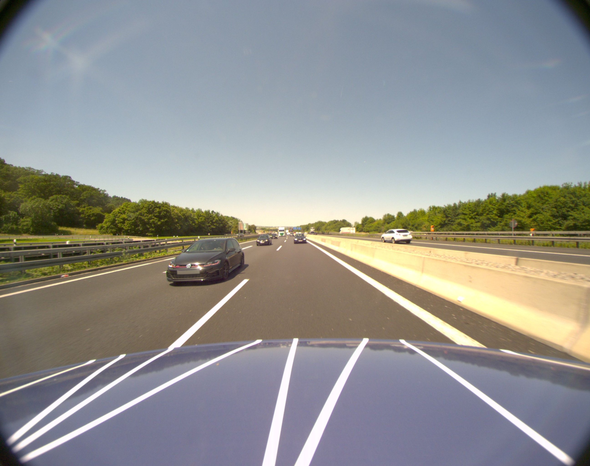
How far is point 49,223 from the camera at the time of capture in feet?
262

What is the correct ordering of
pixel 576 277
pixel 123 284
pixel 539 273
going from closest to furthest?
pixel 576 277 < pixel 539 273 < pixel 123 284

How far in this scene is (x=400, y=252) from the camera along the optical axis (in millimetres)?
10144

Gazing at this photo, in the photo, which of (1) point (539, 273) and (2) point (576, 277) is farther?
(1) point (539, 273)

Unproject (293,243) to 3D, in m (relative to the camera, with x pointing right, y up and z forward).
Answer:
(-0.43, -1.19, 31.23)

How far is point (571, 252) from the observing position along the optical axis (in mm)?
12291

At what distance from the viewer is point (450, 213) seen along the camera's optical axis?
222ft

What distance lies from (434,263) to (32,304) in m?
11.5

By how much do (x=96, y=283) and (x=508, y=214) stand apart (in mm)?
75472

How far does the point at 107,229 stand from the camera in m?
74.8

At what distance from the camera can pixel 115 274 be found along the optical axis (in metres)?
9.45

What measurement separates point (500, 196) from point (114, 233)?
126425 millimetres

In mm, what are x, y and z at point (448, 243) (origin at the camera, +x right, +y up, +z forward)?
(16275, -852, 22125)

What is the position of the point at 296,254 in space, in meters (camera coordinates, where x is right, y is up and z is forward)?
(0.02, -1.44, 15.98)

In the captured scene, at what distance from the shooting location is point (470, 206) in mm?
61861

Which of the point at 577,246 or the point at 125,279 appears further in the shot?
the point at 577,246

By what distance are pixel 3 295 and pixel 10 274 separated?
1581 millimetres

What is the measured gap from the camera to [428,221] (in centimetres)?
7551

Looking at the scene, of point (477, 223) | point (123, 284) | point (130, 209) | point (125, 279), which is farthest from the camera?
point (130, 209)

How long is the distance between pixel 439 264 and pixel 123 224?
93548mm

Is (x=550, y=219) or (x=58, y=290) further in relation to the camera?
(x=550, y=219)

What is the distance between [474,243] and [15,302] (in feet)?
96.3

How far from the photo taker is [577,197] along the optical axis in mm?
42530
